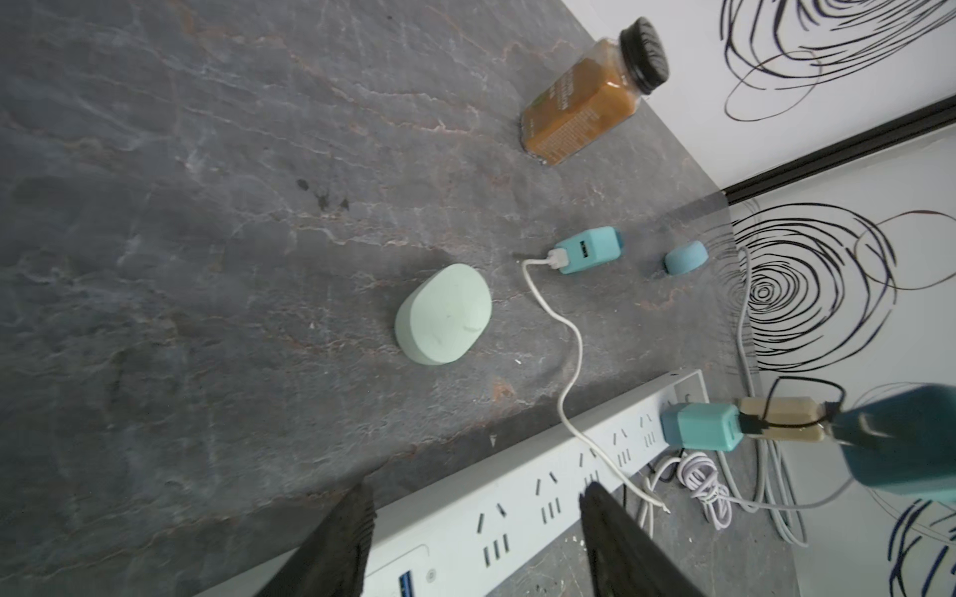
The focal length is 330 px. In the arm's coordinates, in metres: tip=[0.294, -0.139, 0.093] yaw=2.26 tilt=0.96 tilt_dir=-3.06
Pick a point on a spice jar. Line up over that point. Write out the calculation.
Spice jar: at (592, 98)
Going straight down, the gripper lands at: (361, 454)
Gap right in the image ≈ 0.122 m
Gap up in the image ≈ 0.218 m
Image right, in the arm's axes = (cos(yaw), sin(yaw)) = (cos(2.26), sin(2.26)) = (-0.636, 0.772)
Image up, in the arm's axes = (-sin(yaw), cos(yaw)) = (-0.772, -0.636)
Move = gap right · image right + gap up · image up = 0.122 · (-0.636, 0.772) + 0.218 · (-0.772, -0.636) = (-0.246, -0.044) m
Goal = tip + move = (0.294, -0.139) + (-0.246, -0.044) = (0.048, -0.183) m
Distance to move = √((-0.246)² + (-0.044)²) = 0.250 m
Already lined up (within 0.02 m)? 0.250 ≥ 0.02, so no
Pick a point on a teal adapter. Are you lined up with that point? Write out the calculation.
Teal adapter: at (702, 426)
Going straight down, the gripper lands at: (361, 454)
Gap right in the image ≈ 0.241 m
Gap up in the image ≈ 0.005 m
Image right, in the arm's axes = (cos(yaw), sin(yaw)) = (cos(2.26), sin(2.26)) = (-0.636, 0.772)
Image up, in the arm's axes = (-sin(yaw), cos(yaw)) = (-0.772, -0.636)
Move = gap right · image right + gap up · image up = 0.241 · (-0.636, 0.772) + 0.005 · (-0.772, -0.636) = (-0.157, 0.183) m
Goal = tip + move = (0.294, -0.139) + (-0.157, 0.183) = (0.137, 0.044) m
Distance to move = √((-0.157)² + 0.183²) = 0.241 m
Lined up (within 0.02 m)? 0.241 ≥ 0.02, so no
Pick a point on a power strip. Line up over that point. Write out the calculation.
Power strip: at (459, 533)
Going straight down, the gripper lands at: (361, 454)
Gap right in the image ≈ 0.036 m
Gap up in the image ≈ -0.031 m
Image right, in the arm's axes = (cos(yaw), sin(yaw)) = (cos(2.26), sin(2.26)) = (-0.636, 0.772)
Image up, in the arm's axes = (-sin(yaw), cos(yaw)) = (-0.772, -0.636)
Move = gap right · image right + gap up · image up = 0.036 · (-0.636, 0.772) + (-0.031) · (-0.772, -0.636) = (0.001, 0.048) m
Goal = tip + move = (0.294, -0.139) + (0.001, 0.048) = (0.295, -0.091) m
Distance to move = √(0.001² + 0.048²) = 0.048 m
Already lined up (within 0.02 m)? 0.048 ≥ 0.02, so no
